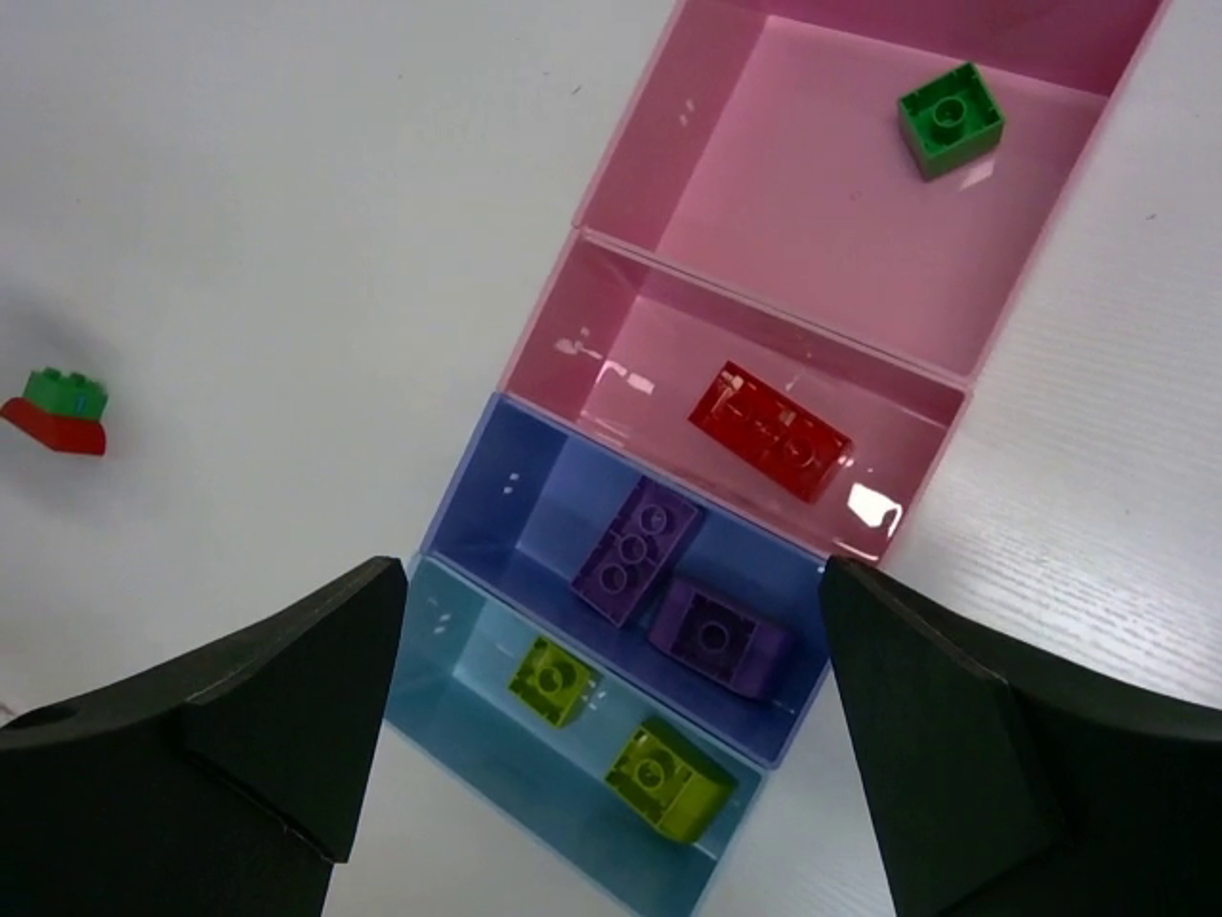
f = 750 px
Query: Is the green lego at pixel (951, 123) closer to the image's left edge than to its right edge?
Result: no
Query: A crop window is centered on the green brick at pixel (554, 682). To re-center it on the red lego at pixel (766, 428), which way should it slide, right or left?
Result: right
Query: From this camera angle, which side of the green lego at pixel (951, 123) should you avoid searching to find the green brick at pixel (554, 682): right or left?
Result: right
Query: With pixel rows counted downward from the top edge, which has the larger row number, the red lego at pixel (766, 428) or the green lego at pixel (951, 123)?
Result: the red lego
